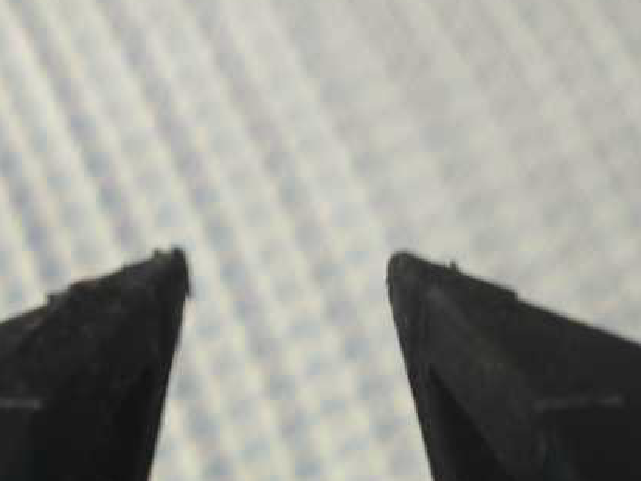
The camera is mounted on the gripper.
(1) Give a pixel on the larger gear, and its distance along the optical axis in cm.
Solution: This photo doesn't show any larger gear.
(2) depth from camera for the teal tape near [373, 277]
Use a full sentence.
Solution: I can't find the teal tape in this picture.
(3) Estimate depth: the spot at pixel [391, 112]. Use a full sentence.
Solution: Along the camera's viewing axis, the spot at pixel [391, 112] is 34.8 centimeters out.
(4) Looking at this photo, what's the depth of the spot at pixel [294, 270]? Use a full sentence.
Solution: The range from the camera to the spot at pixel [294, 270] is 33.6 centimeters.
